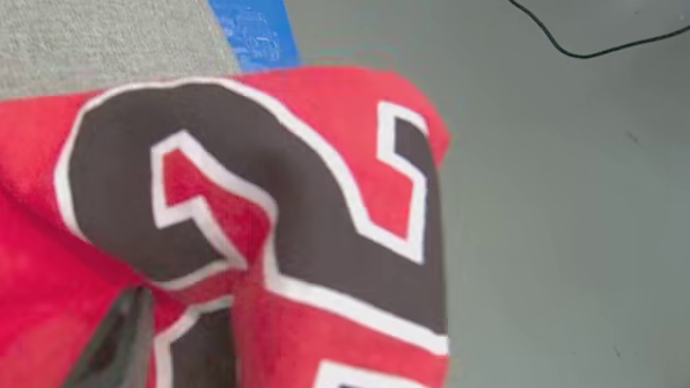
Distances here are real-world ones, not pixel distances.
<question>What's the distance between point <41, 33> and point <100, 7>? A rough figure will do.</question>
<answer>0.03 m</answer>
<question>What's the z-distance of point <100, 7> from the camera? A rough figure will do.</question>
<answer>0.19 m</answer>
<question>How much distance separates the camera from point <109, 43>? A rough figure will do.</question>
<answer>0.18 m</answer>
<question>Point <41, 33> — depth? A rough figure will do.</question>
<answer>0.17 m</answer>
